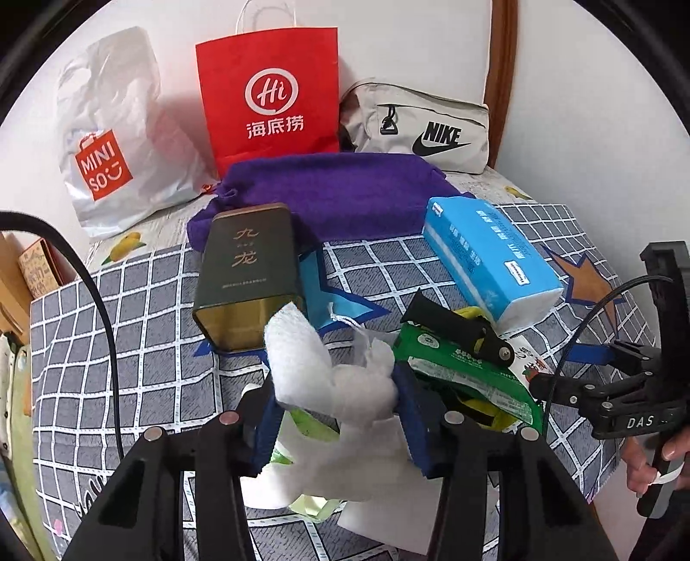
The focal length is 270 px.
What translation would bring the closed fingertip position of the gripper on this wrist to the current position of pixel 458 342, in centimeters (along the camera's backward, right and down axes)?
(-4.3, 8.4, -0.5)

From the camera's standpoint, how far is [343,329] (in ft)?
0.714

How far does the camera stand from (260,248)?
19.3 cm

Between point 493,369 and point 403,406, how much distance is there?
0.105m

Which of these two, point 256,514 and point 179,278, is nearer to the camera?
point 256,514

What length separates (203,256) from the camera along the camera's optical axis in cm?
19.1

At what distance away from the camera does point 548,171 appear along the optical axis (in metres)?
0.471

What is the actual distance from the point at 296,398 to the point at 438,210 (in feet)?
0.794

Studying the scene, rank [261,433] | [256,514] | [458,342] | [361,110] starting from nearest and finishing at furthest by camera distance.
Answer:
[261,433] < [256,514] < [458,342] < [361,110]

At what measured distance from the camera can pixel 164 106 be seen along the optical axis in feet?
1.071

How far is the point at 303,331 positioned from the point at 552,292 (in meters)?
0.219

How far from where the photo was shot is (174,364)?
19.1 centimetres

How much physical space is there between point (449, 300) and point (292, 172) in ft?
1.065

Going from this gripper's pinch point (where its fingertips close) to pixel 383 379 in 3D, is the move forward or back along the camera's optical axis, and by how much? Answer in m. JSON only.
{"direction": "back", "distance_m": 0.022}

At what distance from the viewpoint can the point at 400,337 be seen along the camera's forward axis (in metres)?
0.169

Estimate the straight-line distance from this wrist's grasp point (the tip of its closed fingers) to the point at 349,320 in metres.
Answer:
0.092

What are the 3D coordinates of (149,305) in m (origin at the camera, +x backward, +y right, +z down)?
(-0.225, -0.200, 0.006)

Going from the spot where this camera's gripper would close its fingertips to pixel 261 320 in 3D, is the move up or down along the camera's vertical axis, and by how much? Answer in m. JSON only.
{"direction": "up", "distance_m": 0.020}

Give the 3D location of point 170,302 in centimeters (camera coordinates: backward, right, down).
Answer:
(-22.7, -17.0, 0.2)

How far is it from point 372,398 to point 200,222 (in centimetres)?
23.3

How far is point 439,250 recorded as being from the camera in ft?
0.914

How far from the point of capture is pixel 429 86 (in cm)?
47.0

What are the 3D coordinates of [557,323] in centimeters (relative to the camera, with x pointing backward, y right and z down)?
(-21.8, 23.8, 2.5)

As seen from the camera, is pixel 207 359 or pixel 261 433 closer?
pixel 261 433

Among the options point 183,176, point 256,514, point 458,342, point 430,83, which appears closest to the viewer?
point 256,514

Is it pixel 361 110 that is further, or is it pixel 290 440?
pixel 361 110

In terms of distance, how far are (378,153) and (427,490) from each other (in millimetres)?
475
